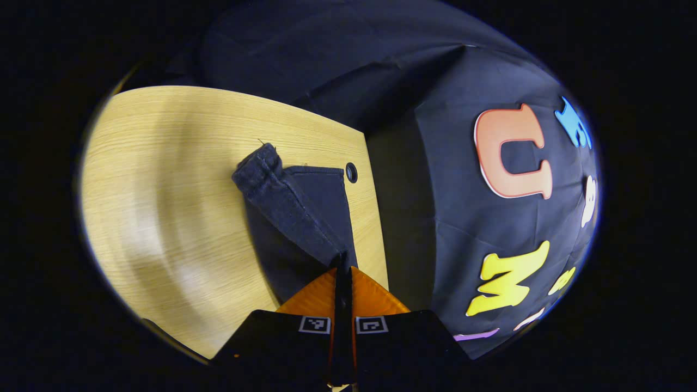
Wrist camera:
Distance from camera to the point at (x=446, y=189): does it exceed 0.26 metres?
Yes
What's the straight distance from the black cloth wall at (x=463, y=217) over to the point at (x=360, y=314)? Use a full sentence.
Measured point to point, the black cloth wall at (x=463, y=217) and the point at (x=360, y=314) are 0.441 metres apart.
Say whether the point at (x=360, y=314) sits closer to the lens than the black cloth wall at (x=463, y=217) does.
Yes
depth from camera for the point at (x=211, y=227)
Use a full sentence.
In this image, the depth of the point at (x=211, y=227) is roughly 0.144 metres.
The point at (x=480, y=123) — depth? Use a full sentence.
The distance from the camera to the point at (x=480, y=123) is 0.328 metres.
